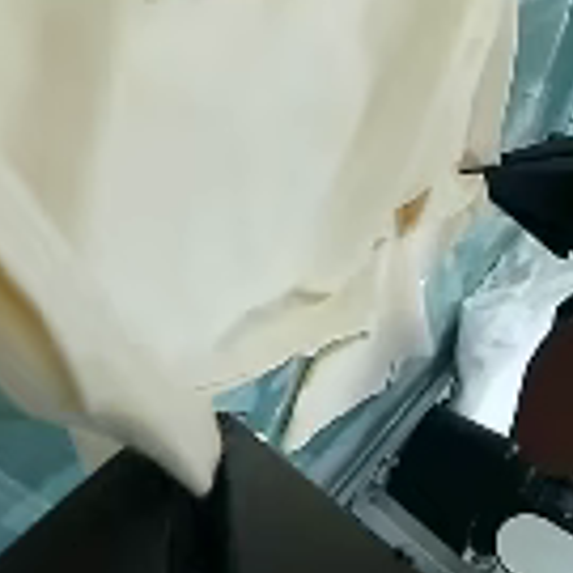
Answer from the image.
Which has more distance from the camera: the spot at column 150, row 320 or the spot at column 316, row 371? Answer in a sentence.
Between the spot at column 316, row 371 and the spot at column 150, row 320, the more distant from the lens is the spot at column 316, row 371.
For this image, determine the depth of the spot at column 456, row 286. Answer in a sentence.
From where the picture was taken, the spot at column 456, row 286 is about 78 cm away.
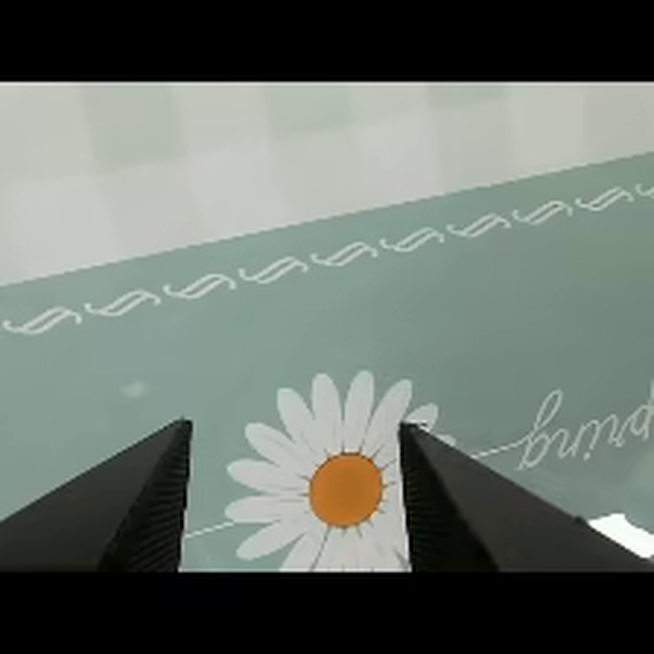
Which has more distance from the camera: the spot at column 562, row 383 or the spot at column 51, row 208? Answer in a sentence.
Between the spot at column 51, row 208 and the spot at column 562, row 383, the more distant from the lens is the spot at column 562, row 383.
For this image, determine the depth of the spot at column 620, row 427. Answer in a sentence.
From where the picture was taken, the spot at column 620, row 427 is about 37 cm away.
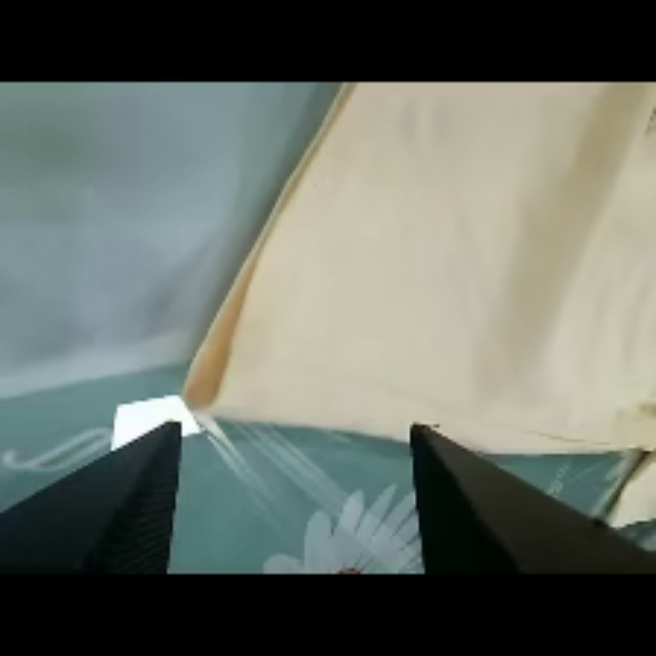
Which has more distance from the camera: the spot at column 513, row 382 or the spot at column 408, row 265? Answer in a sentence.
Between the spot at column 408, row 265 and the spot at column 513, row 382, the more distant from the lens is the spot at column 513, row 382.
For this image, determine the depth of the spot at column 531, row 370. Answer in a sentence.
From where the picture was taken, the spot at column 531, row 370 is about 33 cm away.
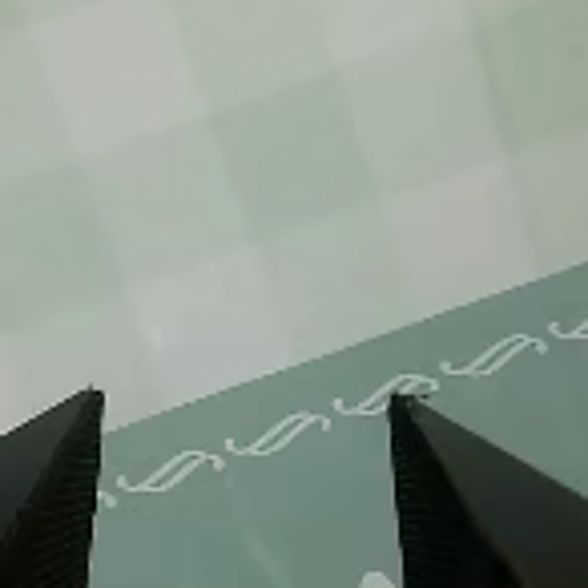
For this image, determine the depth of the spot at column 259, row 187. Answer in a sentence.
From where the picture was taken, the spot at column 259, row 187 is about 28 cm away.
